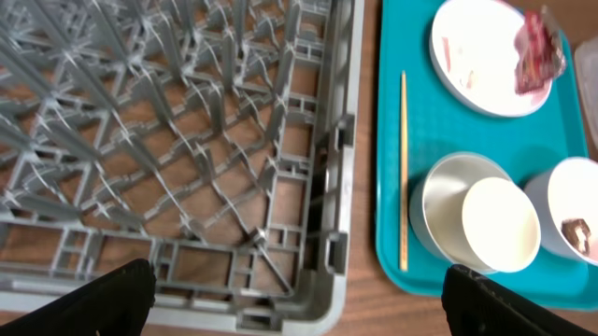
Which is more close to camera, the spot at (64, 105) or the teal tray at (430, 121)?
spot at (64, 105)

Tell me the distance between the teal tray at (430, 121) and the spot at (128, 35). Use cm. Leave out the unit.
35.8

Which one is more in the foreground, the spot at (250, 147) or the spot at (218, 317)?
spot at (218, 317)

How far into the scene is the spot at (343, 196), counting from the camera (cm)? Leave out the unit.
22.6

What depth would a depth sensor at the camera report for the spot at (399, 14) (cm)? Leave out the unit.
41.7

how far between the spot at (64, 105) and the spot at (343, 196)
Use cm. Leave out the unit.
27.6

What distance is the spot at (128, 35) from the camera at (cm)? Leave out the unit.
31.5

